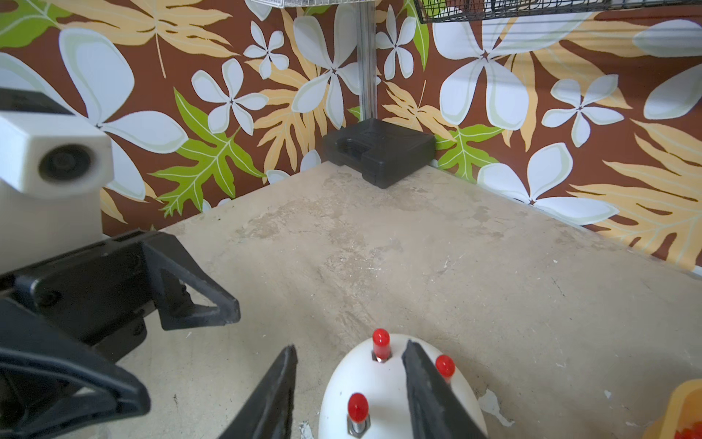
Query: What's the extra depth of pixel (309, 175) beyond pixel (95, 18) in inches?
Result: about 9.7 in
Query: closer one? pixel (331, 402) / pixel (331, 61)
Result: pixel (331, 402)
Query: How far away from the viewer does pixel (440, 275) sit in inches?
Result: about 14.0 in
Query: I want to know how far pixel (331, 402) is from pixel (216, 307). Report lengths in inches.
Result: about 3.8 in
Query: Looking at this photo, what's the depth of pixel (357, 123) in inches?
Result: about 27.2 in
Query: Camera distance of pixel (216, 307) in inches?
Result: about 6.3 in
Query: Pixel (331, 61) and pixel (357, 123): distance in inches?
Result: about 6.2 in
